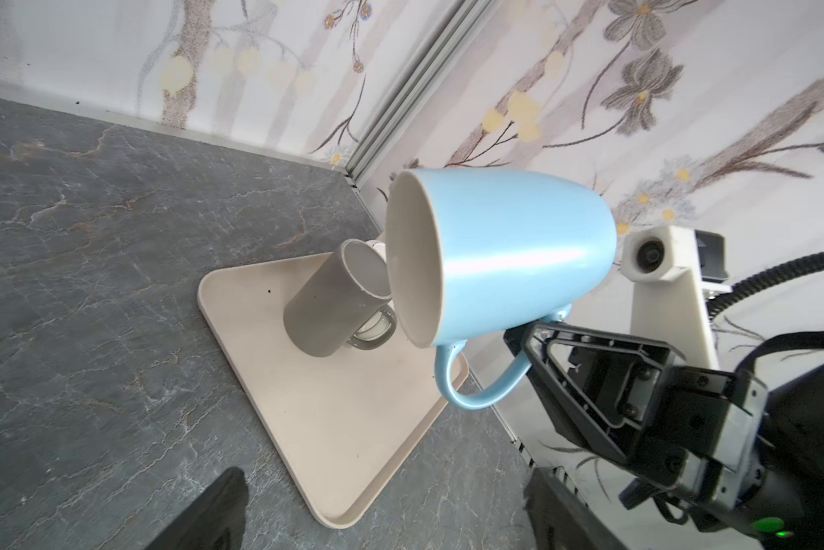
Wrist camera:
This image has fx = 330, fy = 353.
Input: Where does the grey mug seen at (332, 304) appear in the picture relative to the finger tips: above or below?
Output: above
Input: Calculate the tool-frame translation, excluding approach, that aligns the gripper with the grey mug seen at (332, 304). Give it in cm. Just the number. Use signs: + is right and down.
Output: -5.6, 7.5
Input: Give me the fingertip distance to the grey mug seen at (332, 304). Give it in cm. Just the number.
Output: 25.7
